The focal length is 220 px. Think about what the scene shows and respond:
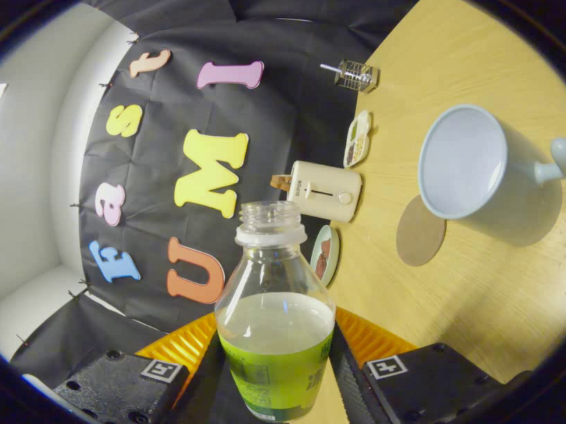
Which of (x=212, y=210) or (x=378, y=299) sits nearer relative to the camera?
(x=378, y=299)

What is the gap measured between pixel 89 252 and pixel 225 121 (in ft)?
3.769

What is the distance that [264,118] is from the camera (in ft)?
2.443

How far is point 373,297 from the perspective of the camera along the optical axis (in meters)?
0.326

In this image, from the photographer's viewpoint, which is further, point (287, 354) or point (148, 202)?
point (148, 202)

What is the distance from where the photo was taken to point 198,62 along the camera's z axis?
2.373ft

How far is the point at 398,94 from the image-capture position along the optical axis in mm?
394

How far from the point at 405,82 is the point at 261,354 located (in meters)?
0.568

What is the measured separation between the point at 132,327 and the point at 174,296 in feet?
1.093

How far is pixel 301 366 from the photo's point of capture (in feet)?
0.280

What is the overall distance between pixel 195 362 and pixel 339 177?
0.459m

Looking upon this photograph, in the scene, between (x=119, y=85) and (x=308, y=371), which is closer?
(x=308, y=371)

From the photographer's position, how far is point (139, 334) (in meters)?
0.744

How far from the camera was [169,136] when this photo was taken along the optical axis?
806mm

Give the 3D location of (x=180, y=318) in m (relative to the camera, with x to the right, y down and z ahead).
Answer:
(-0.514, 0.614, 0.914)

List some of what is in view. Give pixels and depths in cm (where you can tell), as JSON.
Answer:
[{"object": "wooden table", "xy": [473, 311]}, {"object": "white cup", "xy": [469, 164]}, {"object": "uncapped clear bottle", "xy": [274, 311]}, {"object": "cream toaster", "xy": [326, 190], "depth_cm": 47.2}, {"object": "round brown coaster", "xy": [419, 232], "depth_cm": 25.5}]

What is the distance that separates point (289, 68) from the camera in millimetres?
695

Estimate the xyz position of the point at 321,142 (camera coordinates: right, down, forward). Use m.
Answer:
(0.134, -0.278, 0.740)
